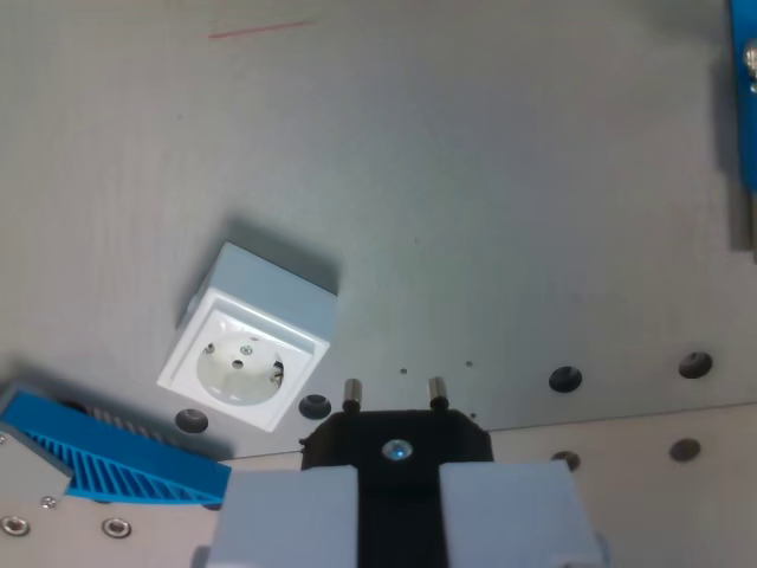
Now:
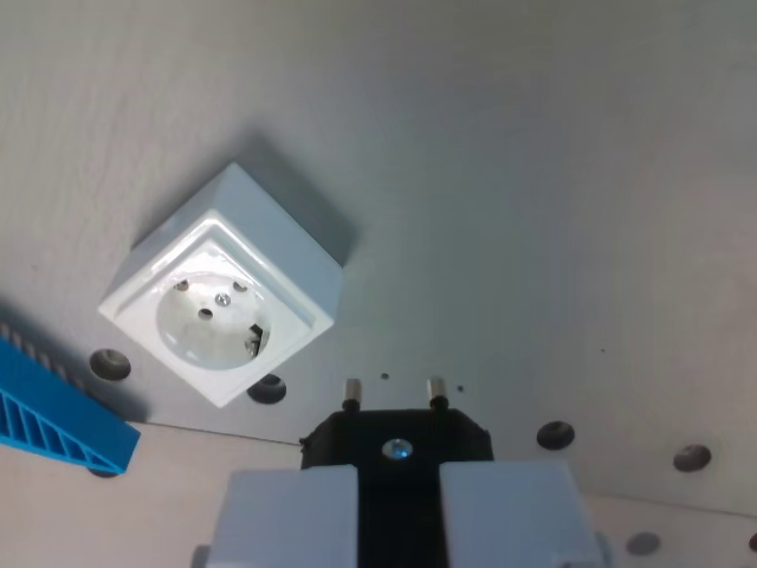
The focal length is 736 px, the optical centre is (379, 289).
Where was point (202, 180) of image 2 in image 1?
[208, 262]
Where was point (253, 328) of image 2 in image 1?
[276, 364]
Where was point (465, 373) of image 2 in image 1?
[467, 349]
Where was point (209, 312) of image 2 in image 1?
[240, 362]
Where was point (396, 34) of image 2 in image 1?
[310, 110]
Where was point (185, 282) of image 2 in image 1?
[210, 345]
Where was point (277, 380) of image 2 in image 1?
[322, 398]
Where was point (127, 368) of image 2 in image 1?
[205, 420]
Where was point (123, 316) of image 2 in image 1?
[175, 383]
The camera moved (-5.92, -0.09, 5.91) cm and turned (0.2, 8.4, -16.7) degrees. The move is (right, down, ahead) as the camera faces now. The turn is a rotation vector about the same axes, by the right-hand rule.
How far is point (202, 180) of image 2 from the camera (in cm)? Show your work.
Match in image 1: (208, 262)
Lens distortion: small
Without the rotation = (208, 262) rotated by (-0.2, -8.4, 16.7) degrees = (107, 197)
Parallax in x = 107 - 202 = -95 px
Pixels from centre = 107 - 379 = -272 px
Depth = (focal length × move right - pixels from centre × move ahead) / parallax = (736 × (-5.92) - (-272) × 5.91) / (-95) = (-4357.12 - (-1607.52)) / (-95) = -2749.6 / (-95) = 28.9 cm
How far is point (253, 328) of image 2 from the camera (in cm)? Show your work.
Match in image 1: (276, 364)
Lens distortion: small
Without the rotation = (276, 364) rotated by (-0.2, -8.4, 16.7) degrees = (146, 319)
Parallax in x = 146 - 253 = -107 px
Pixels from centre = 146 - 379 = -233 px
Depth = (focal length × move right - pixels from centre × move ahead) / parallax = (736 × (-5.92) - (-233) × 5.91) / (-107) = (-4357.12 - (-1377.03)) / (-107) = -2980.09 / (-107) = 27.9 cm
